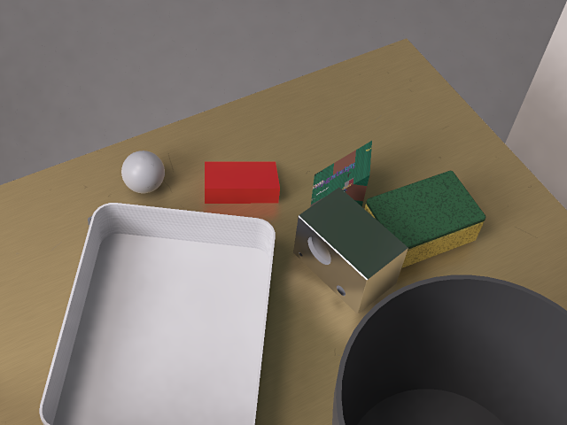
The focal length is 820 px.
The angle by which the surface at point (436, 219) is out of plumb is 90 deg.
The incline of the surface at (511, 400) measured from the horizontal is 79 deg.
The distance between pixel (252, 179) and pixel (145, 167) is 100 mm.
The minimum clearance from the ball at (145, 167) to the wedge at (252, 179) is 37 mm.
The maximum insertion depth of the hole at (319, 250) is 5 mm.
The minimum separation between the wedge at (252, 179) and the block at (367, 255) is 50 mm.
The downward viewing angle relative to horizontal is 53 deg.
